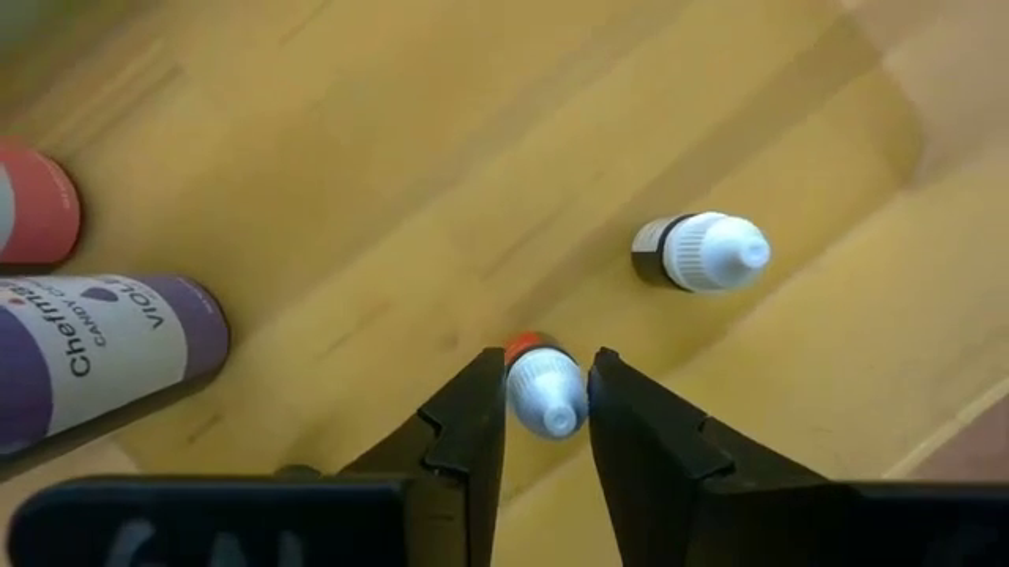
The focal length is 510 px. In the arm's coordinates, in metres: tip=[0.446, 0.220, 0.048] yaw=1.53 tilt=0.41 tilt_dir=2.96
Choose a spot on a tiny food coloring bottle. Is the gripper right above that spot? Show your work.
Tiny food coloring bottle: at (543, 388)
Going straight down, the gripper lands at: (555, 376)
Gap right in the image ≈ -0.004 m
Gap up in the image ≈ -0.001 m
Image right, in the arm's axes = (cos(yaw), sin(yaw)) = (cos(1.53), sin(1.53)) = (0.041, 0.999)
Image up, in the arm's axes = (-sin(yaw), cos(yaw)) = (-0.999, 0.041)
Move = gap right × image right + gap up × image up = -0.004 × (0.041, 0.999) + (-0.001) × (-0.999, 0.041) = (0.001, -0.004) m
Goal = tip + move = (0.446, 0.220) + (0.001, -0.004) = (0.447, 0.216) m
Distance to move = √(0.001² + (-0.004)²) = 0.004 m
Lined up (within 0.02 m)? 0.004 < 0.02, so yes
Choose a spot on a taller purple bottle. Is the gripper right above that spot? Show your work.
Taller purple bottle: at (95, 340)
Going straight down, the gripper lands at: (555, 376)
Gap right in the image ≈ -0.085 m
Gap up in the image ≈ 0.009 m
Image right, in the arm's axes = (cos(yaw), sin(yaw)) = (cos(1.53), sin(1.53)) = (0.041, 0.999)
Image up, in the arm's axes = (-sin(yaw), cos(yaw)) = (-0.999, 0.041)
Move = gap right × image right + gap up × image up = -0.085 × (0.041, 0.999) + 0.009 × (-0.999, 0.041) = (-0.012, -0.085) m
Goal = tip + move = (0.446, 0.220) + (-0.012, -0.085) = (0.434, 0.135) m
Distance to move = √((-0.012)² + (-0.085)²) = 0.086 m
Lined up (within 0.02 m)? 0.086 ≥ 0.02, so no
